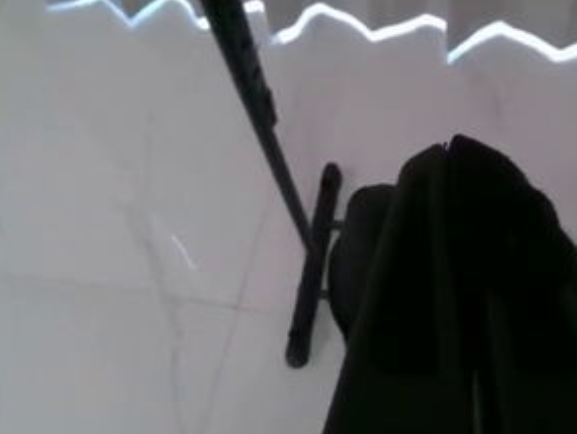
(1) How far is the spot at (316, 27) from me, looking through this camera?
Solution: Around 5.0 feet
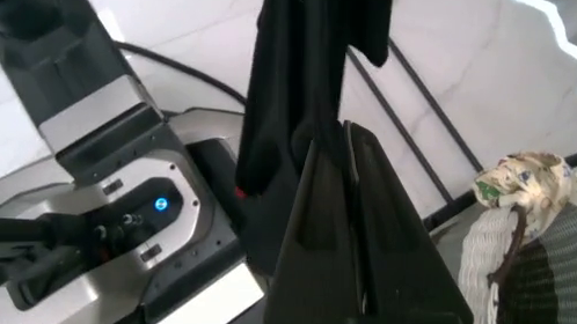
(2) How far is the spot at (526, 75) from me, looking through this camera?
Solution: Around 4.0 feet
